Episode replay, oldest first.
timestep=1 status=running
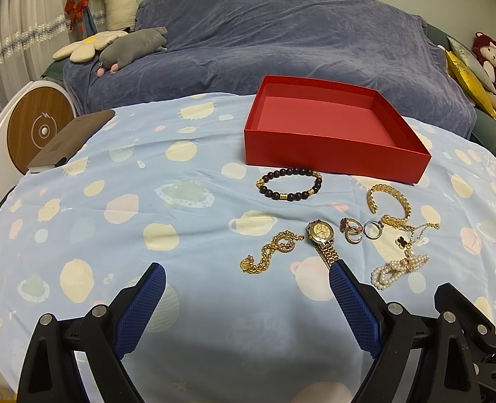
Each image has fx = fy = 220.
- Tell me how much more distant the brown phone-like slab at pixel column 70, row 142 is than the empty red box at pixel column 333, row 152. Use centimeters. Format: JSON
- {"result_cm": 9.6}
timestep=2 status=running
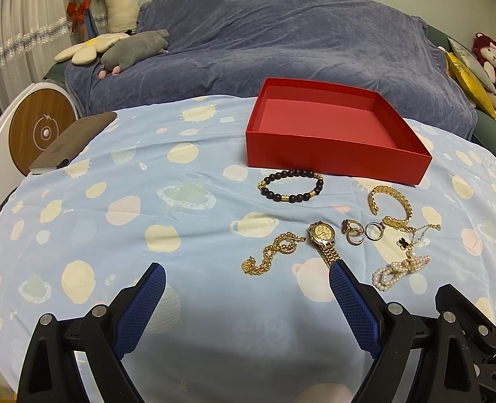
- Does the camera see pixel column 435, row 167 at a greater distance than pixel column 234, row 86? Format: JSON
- {"result": false}
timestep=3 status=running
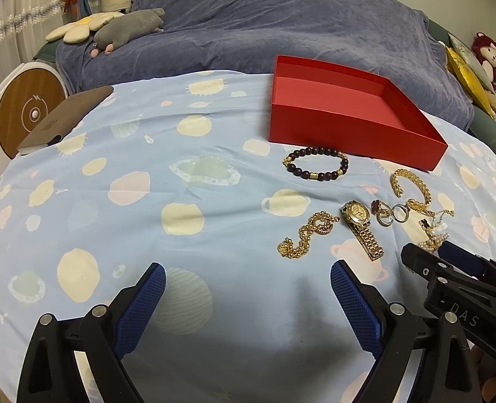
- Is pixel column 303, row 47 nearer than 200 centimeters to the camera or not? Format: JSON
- {"result": true}
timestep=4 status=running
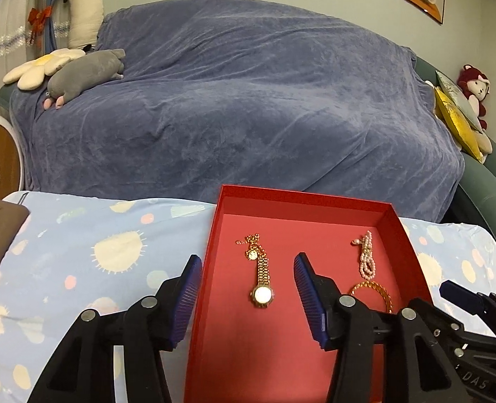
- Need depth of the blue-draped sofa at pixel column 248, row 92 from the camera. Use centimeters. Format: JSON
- {"result_cm": 69.8}
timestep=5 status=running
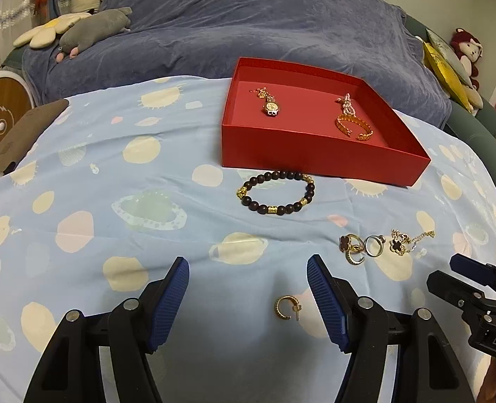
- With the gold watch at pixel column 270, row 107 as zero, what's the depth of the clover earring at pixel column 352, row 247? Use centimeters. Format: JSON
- {"result_cm": -11.2}
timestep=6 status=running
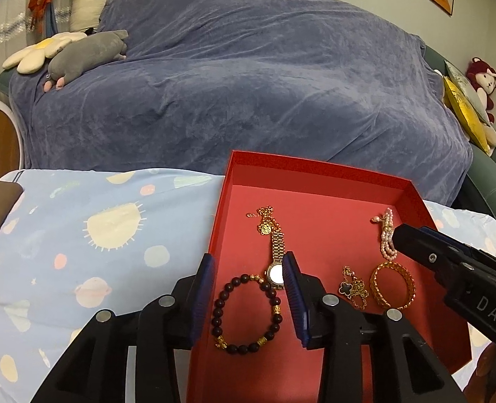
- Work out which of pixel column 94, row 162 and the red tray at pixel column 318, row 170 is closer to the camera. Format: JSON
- {"result": "red tray at pixel column 318, row 170"}
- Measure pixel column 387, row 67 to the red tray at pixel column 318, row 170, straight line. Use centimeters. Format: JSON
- {"result_cm": 109.1}
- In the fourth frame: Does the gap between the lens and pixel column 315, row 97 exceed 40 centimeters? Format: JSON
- {"result": true}
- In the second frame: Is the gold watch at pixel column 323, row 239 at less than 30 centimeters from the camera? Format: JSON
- {"result": true}
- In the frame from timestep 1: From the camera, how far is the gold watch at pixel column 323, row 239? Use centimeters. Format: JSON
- {"result_cm": 17.9}
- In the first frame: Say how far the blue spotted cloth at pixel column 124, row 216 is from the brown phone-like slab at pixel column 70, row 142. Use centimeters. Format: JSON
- {"result_cm": 29.1}
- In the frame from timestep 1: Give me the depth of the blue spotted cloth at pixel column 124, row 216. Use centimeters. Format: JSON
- {"result_cm": 21.2}
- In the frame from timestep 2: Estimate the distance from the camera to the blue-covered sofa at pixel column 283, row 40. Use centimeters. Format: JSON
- {"result_cm": 91.0}
